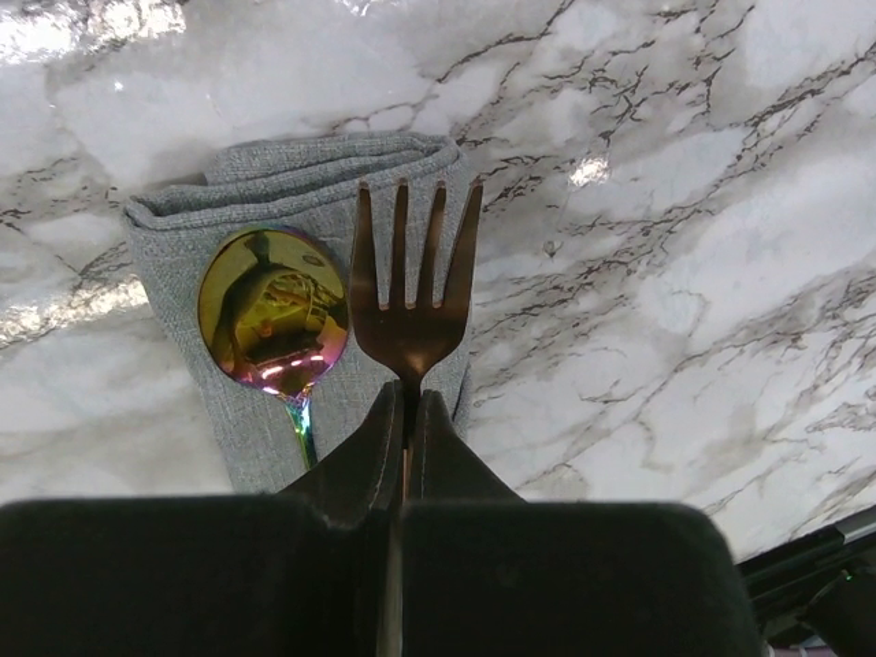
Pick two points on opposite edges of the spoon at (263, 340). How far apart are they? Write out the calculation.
Actual size ≈ 3.8 cm
Edges: (198, 325), (337, 359)
Size in pixels = √((337 - 198)² + (359 - 325)²) = 143 px
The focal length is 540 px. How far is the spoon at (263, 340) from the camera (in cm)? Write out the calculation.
Depth = focal length · actual size / size in pixels = 540 · 3.8 / 143 = 14.3 cm
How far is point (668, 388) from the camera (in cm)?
25.5
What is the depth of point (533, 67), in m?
0.16
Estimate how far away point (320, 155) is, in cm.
14.9
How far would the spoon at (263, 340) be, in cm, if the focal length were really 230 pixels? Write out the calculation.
Depth = focal length · actual size / size in pixels = 230 · 3.8 / 143 = 6.1 cm
